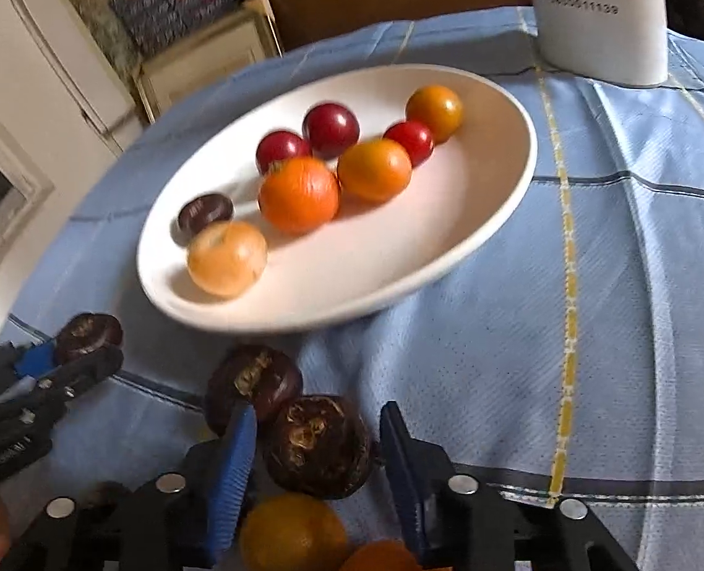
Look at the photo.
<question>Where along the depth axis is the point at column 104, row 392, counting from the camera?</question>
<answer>approx. 20.9 cm</answer>
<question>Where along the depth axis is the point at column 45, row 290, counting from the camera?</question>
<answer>approx. 34.7 cm</answer>
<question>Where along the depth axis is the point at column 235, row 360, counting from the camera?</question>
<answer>approx. 16.4 cm</answer>
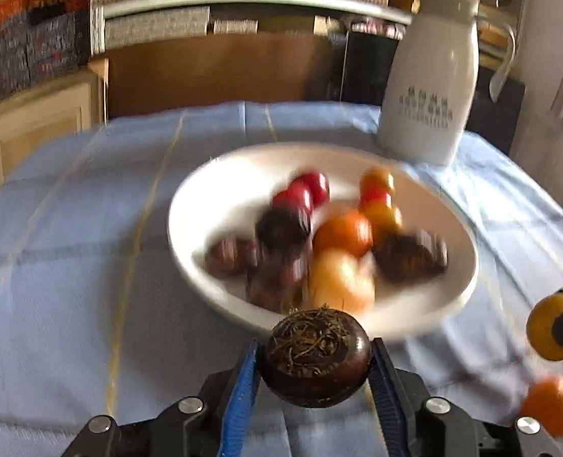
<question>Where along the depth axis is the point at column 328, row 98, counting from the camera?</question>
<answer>approx. 116.1 cm</answer>
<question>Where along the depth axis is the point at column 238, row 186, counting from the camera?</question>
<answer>approx. 30.9 cm</answer>
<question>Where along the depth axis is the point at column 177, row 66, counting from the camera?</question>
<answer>approx. 97.3 cm</answer>
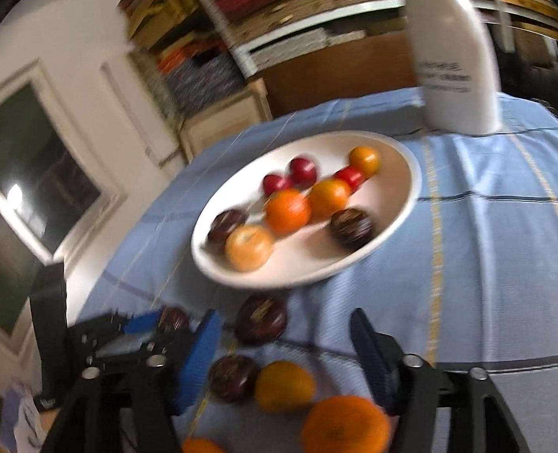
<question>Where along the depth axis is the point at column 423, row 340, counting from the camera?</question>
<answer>approx. 12.7 cm</answer>
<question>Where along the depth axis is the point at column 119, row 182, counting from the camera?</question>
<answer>approx. 117.5 cm</answer>
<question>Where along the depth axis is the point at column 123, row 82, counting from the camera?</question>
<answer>approx. 107.5 cm</answer>
